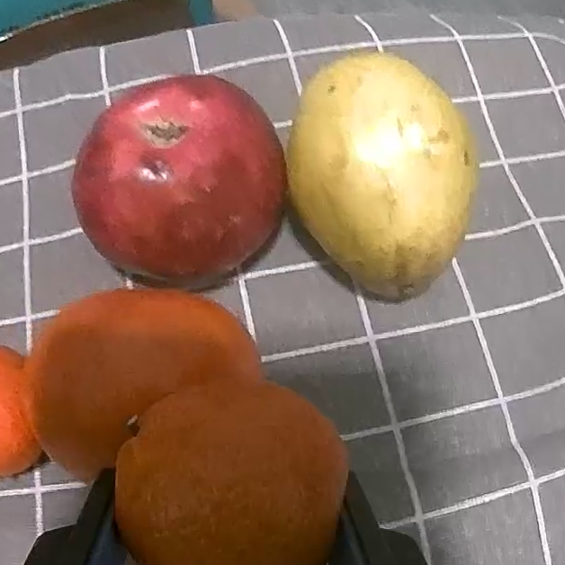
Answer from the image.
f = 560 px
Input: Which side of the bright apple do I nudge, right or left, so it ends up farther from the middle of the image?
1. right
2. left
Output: 1.
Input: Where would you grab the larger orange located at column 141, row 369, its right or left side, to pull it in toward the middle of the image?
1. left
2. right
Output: 2.
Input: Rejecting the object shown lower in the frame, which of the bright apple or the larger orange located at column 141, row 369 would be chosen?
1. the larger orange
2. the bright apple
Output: 2.
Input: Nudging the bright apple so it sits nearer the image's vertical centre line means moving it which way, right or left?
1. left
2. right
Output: 2.
